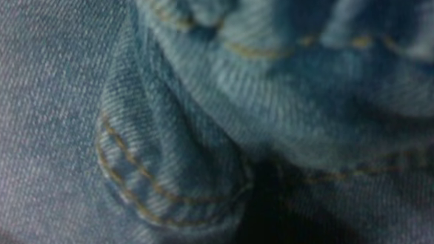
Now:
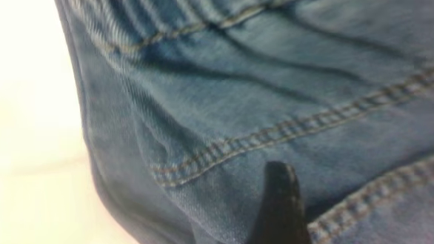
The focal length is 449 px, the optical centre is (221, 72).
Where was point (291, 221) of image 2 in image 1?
on the gripper
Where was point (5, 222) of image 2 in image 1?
out of view
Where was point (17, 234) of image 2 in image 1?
out of view
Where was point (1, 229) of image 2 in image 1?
out of view
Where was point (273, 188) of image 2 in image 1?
on the gripper
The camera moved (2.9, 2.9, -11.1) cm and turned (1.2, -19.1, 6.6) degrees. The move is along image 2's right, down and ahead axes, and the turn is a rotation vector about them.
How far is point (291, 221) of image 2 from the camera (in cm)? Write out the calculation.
Match in image 1: it moves with the camera, so can't triangulate
Depth ≈ 9.3 cm
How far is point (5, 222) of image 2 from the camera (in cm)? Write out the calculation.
Match in image 1: out of view, so can't triangulate
Depth ≈ 29.6 cm
